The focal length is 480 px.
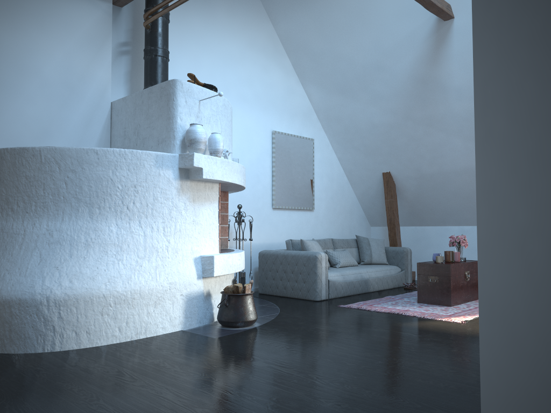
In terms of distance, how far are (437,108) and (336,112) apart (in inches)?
65.5

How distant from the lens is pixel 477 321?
182 inches

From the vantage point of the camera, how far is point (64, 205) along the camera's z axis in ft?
13.0

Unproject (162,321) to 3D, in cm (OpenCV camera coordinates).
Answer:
(-97, 99, 410)

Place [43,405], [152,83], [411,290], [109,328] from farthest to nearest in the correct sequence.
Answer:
[411,290]
[152,83]
[109,328]
[43,405]

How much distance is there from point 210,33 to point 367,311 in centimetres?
419

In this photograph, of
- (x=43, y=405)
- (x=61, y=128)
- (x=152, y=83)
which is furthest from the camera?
(x=152, y=83)

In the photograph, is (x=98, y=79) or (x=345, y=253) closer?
(x=98, y=79)

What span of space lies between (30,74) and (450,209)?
20.6ft

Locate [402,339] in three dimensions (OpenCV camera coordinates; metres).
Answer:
(1.03, 1.08, 3.88)

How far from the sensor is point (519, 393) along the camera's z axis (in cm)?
75

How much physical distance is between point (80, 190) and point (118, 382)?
1802 mm

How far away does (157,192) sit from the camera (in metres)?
4.25

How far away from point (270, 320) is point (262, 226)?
249 centimetres

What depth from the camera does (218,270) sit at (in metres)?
4.55

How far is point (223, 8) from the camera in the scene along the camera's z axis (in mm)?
6692

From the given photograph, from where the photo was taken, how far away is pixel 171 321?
4176mm

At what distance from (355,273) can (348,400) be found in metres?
4.21

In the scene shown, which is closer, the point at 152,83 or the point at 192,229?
the point at 192,229

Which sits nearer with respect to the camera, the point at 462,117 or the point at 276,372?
the point at 276,372

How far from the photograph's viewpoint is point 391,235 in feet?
26.7

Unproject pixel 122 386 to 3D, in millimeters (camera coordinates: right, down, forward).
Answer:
(-876, 1030, 2731)

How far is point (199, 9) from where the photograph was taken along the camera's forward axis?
6.40m
